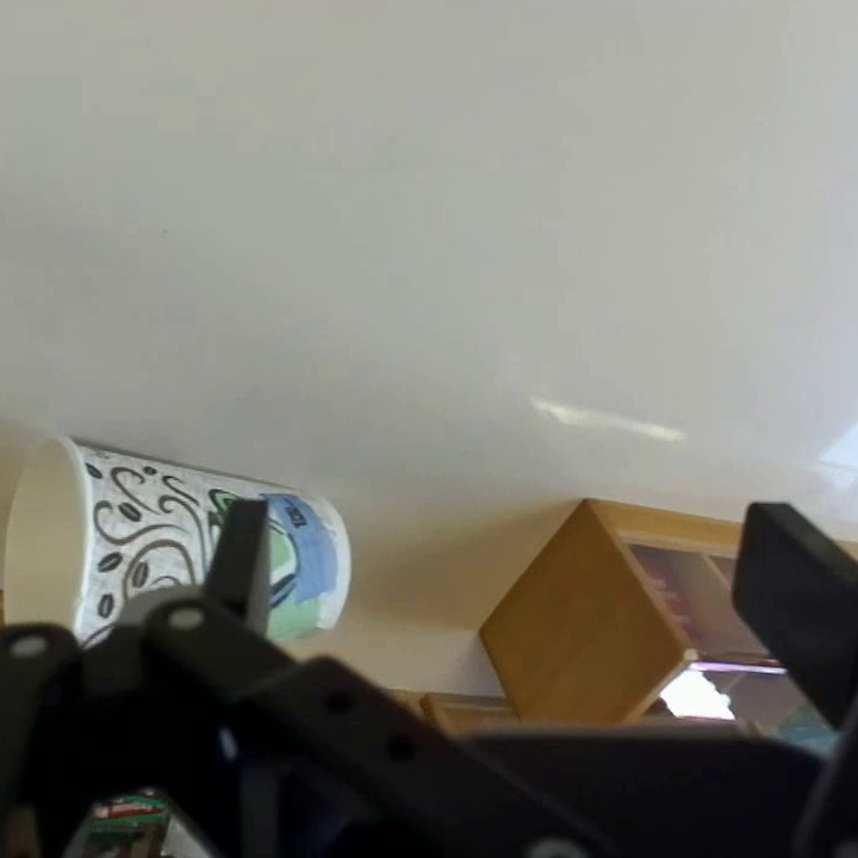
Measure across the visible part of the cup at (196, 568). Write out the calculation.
Actual size ~ 13.6 cm
Edges: (7, 527), (343, 601)
Apparent size = sqrt((343 - 7)**2 + (601 - 527)**2) = 344 px
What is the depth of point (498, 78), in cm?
27.7
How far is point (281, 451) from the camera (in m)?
0.362
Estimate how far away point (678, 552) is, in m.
0.439
